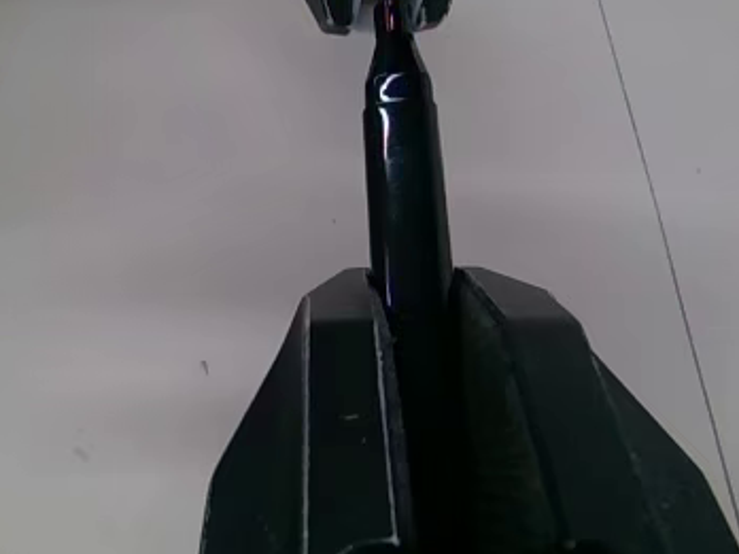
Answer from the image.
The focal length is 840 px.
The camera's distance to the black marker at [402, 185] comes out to 9.7 cm.
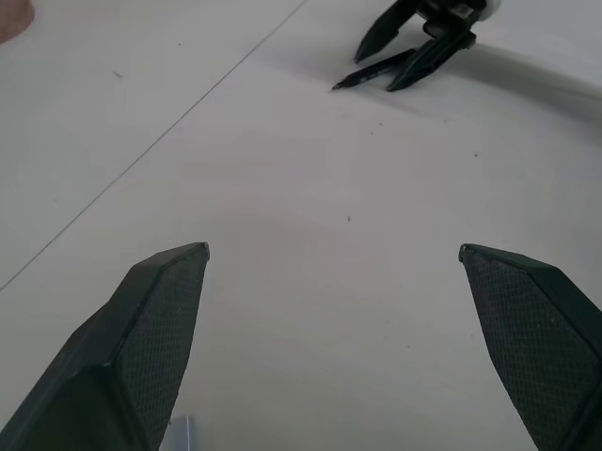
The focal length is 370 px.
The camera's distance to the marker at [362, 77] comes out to 33.0 cm.
